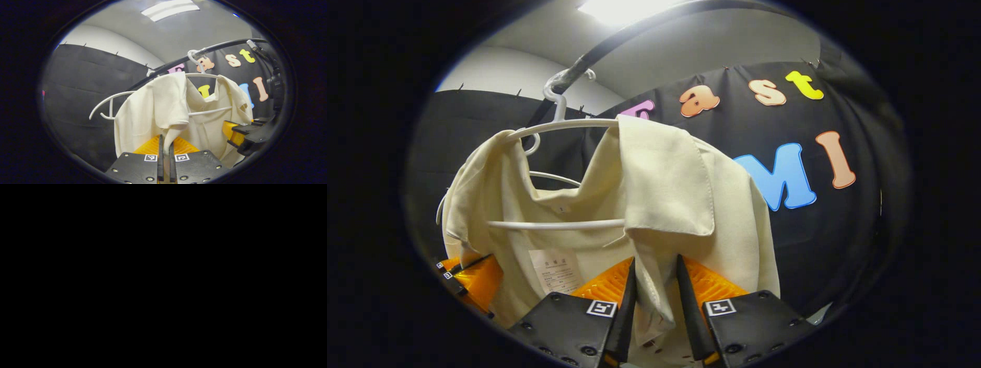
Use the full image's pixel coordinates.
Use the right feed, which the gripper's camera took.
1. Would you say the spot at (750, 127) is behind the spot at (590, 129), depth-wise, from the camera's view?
No.
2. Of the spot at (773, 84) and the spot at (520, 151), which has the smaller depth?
The spot at (520, 151).
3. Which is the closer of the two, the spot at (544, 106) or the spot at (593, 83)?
The spot at (544, 106).
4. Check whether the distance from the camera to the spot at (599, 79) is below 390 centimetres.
Yes.
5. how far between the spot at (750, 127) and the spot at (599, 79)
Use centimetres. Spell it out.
Two hundred thirty-four centimetres.
